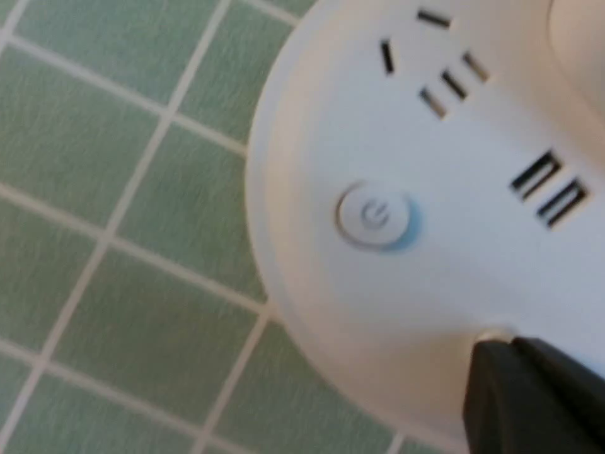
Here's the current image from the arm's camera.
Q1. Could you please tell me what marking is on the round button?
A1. The round button is marked with a power symbol.

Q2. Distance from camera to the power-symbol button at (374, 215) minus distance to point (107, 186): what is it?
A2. -2.7cm

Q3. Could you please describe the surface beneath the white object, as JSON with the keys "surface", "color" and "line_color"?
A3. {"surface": "tiled", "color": "green", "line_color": "white"}

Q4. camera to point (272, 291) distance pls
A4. 13.0cm

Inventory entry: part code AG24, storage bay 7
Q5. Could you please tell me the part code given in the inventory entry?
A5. The part code in the entry is AG24.

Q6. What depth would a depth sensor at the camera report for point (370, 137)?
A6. 12.5cm

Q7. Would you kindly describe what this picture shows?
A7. A blurry close-up shows a white, rounded device with a power button and several dark slots on a green tiled surface, with a dark object at the lower right edge.

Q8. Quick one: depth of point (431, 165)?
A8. 12.6cm

